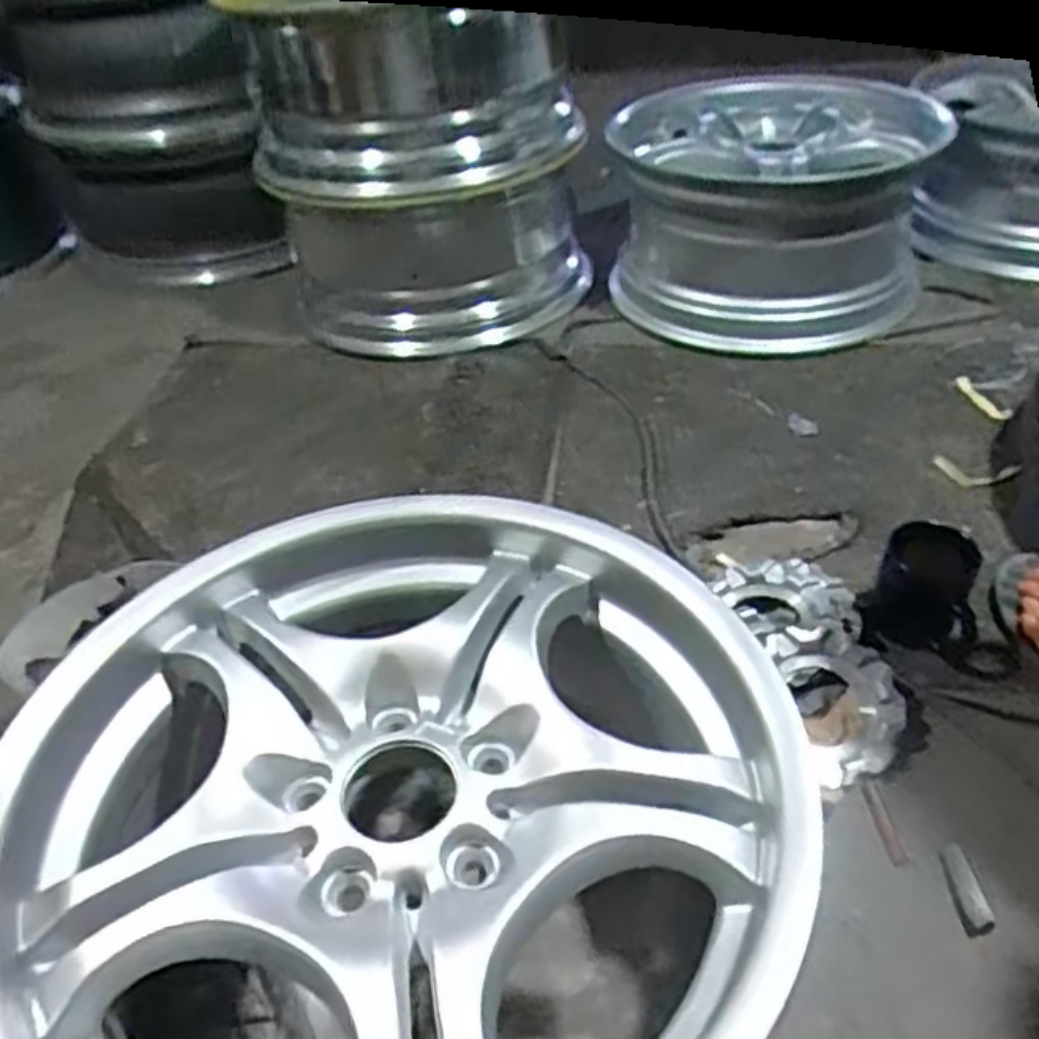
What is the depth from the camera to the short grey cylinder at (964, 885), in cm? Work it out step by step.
Opposite edges: (945, 846), (985, 935)
True size across the line of sight ≈ 6.9 cm
Size in the image = √((985 − 945)² + (935 − 846)²) = 98 px
Focal length ≈ 910 px
Depth = focal length × true size / size in the image = 910 × 6.9 / 98 = 64.1 cm
